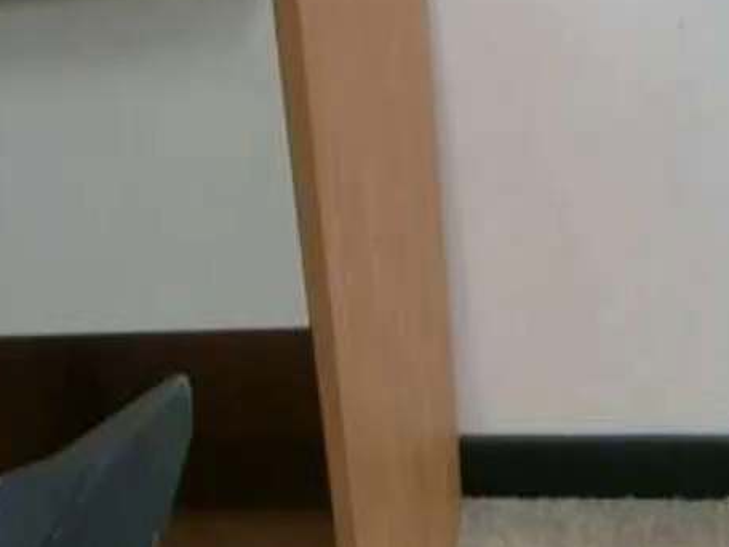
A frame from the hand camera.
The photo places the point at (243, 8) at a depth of 393mm.
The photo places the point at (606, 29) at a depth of 673mm.
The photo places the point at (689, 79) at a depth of 667mm.
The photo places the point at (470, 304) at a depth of 768mm.
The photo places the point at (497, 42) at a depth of 697mm.
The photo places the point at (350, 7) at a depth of 475mm.
